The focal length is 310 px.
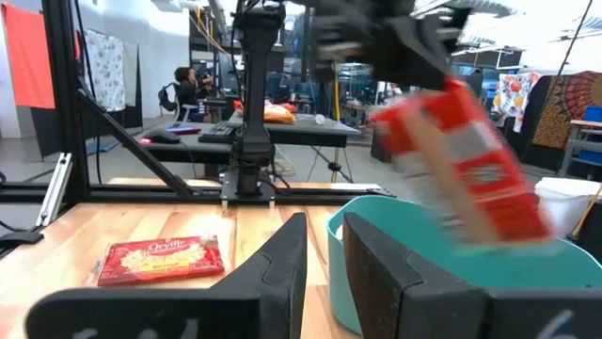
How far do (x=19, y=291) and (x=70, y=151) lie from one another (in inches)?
12.41

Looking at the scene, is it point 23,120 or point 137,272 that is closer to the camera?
point 137,272

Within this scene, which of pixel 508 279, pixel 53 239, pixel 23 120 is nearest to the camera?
pixel 508 279

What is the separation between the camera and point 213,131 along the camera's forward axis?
1.122m

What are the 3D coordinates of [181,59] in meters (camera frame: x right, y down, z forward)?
(-1.924, -1.828, 4.981)

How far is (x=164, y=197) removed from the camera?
2.187 feet

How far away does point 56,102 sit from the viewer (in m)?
0.576

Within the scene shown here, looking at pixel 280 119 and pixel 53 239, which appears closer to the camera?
pixel 53 239

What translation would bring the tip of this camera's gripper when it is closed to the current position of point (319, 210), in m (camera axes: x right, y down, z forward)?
(0.038, 0.072, 0.594)

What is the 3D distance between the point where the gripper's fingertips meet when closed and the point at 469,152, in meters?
0.188

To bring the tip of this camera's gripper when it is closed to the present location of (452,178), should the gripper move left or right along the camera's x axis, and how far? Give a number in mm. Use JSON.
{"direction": "right", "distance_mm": 119}

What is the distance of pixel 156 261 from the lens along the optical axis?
0.449 metres

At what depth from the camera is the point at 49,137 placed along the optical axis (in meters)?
3.432

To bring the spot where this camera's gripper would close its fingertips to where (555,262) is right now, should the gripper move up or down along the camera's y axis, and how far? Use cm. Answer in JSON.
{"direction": "down", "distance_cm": 9.1}

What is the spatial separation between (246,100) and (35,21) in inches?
145.60

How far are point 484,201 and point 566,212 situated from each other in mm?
2414

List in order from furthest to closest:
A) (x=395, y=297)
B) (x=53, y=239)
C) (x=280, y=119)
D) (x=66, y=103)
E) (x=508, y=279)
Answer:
(x=280, y=119), (x=66, y=103), (x=53, y=239), (x=508, y=279), (x=395, y=297)

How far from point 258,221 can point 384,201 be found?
0.884ft

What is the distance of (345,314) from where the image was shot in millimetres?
363

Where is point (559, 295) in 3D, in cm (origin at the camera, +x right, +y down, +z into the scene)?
(3.0, 1.4, 3.4)

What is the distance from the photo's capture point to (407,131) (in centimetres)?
26.5

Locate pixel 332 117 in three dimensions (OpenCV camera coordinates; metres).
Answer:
(0.154, -0.241, 1.368)

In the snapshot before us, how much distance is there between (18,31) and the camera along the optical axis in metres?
2.971

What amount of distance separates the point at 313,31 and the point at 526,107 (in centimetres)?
530.1

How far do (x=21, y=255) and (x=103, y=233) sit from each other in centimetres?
10.9

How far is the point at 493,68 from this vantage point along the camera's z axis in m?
4.944

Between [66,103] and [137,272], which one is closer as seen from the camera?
[137,272]
